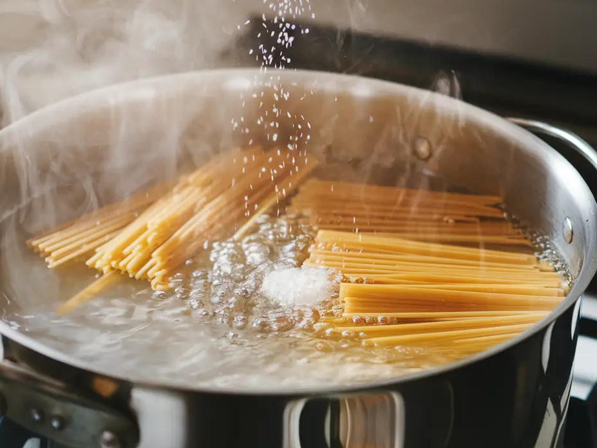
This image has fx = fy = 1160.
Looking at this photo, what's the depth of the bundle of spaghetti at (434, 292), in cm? 54.0
